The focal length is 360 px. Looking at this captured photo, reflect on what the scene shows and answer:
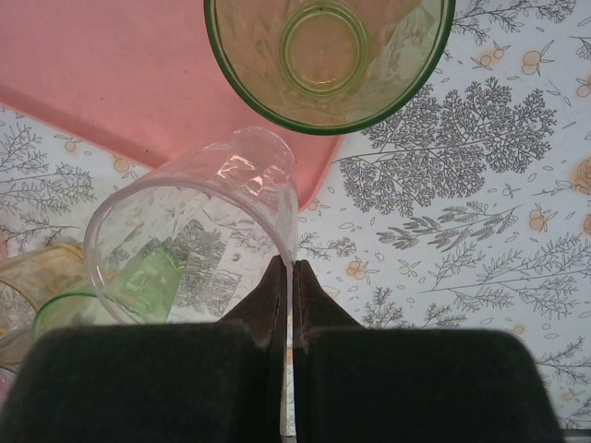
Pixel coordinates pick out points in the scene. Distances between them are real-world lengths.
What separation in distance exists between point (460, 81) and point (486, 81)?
0.70 inches

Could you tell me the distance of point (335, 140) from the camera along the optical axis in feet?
0.879

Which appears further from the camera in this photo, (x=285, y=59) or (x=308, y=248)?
(x=308, y=248)

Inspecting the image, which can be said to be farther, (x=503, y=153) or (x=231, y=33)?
(x=503, y=153)

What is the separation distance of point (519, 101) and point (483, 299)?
159 mm

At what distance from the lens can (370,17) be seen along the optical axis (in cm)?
23.9

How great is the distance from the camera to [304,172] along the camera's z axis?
276 millimetres

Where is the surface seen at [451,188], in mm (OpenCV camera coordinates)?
(118, -24, 277)

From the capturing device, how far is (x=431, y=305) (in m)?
0.310

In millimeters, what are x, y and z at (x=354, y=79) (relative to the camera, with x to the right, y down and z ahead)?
(39, -96, 248)

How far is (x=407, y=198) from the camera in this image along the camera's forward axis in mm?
282

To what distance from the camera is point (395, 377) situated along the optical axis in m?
0.032

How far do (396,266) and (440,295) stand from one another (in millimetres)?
48

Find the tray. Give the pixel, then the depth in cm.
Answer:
(120, 74), 26.3 cm

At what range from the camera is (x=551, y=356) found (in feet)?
1.043

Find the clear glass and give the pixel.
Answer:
(199, 232)

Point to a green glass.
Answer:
[328,55]

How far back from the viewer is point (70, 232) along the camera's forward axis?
311mm

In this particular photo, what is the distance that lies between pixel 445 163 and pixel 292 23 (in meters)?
0.148

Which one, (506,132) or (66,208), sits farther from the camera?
(66,208)
